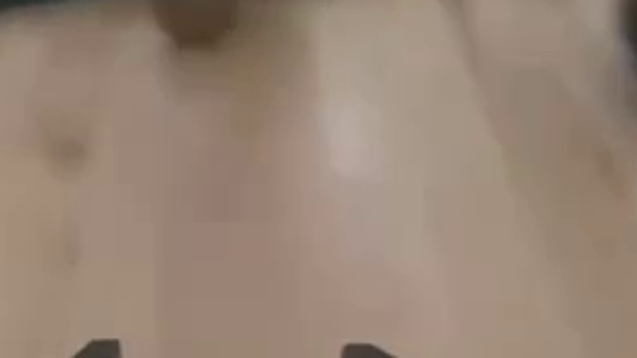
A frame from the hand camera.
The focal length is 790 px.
The surface at (x=267, y=305) has a depth from the camera of 0.378 metres.
Seen from the camera, the surface at (x=434, y=68) lies at a depth of 0.516 metres.
The distance between the lens and the surface at (x=504, y=349) is 0.359 metres.
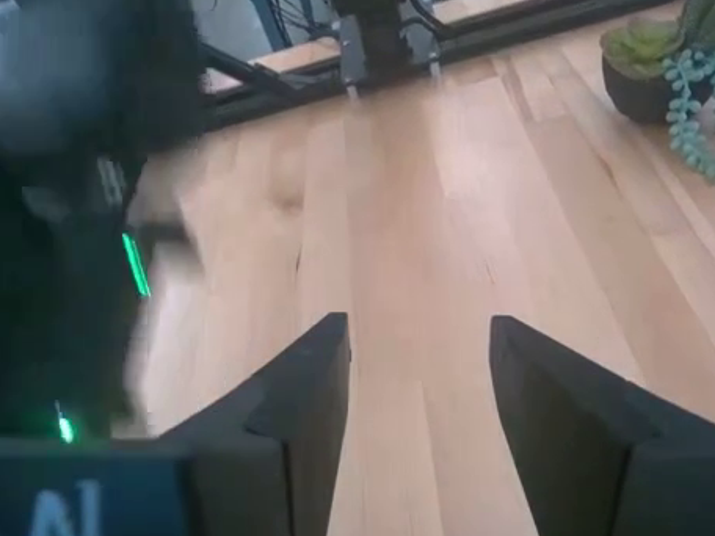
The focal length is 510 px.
The surface at (x=500, y=228) has a depth from the camera of 0.421 metres.
Seen from the camera, the surface at (x=348, y=441) lies at a depth of 0.336 metres.
The distance between the lens and the surface at (x=225, y=296) is 0.463 metres.
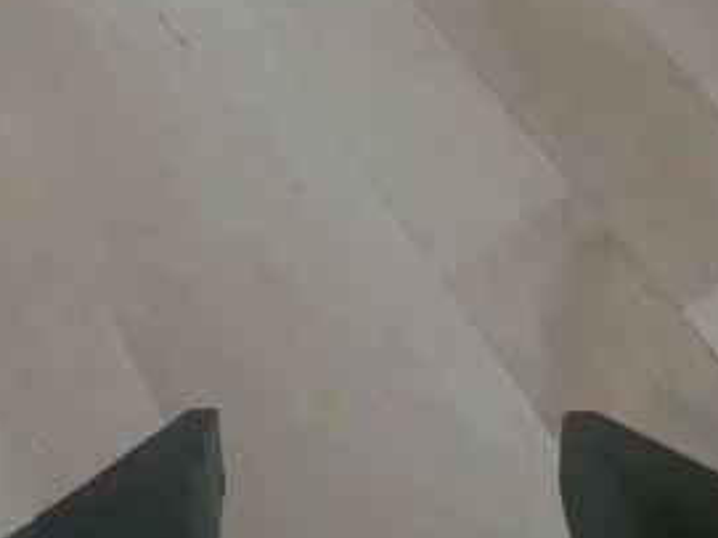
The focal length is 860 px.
The surface at (x=41, y=200) has a depth from the camera of 0.293 metres.
Seen from the camera, the surface at (x=94, y=393) lies at a depth of 0.258 metres.
The distance between the lens and the surface at (x=59, y=292) is 0.276 metres.
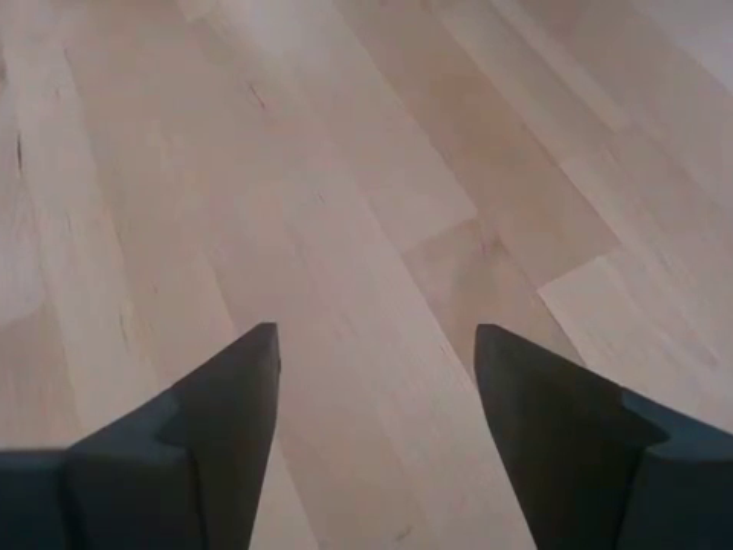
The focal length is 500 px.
The surface at (x=483, y=118) has a depth from the camera of 0.274 metres.
Seen from the camera, the surface at (x=64, y=372) lies at a depth of 0.250 metres.
The distance between the lens and the surface at (x=110, y=284) is 0.266 metres.
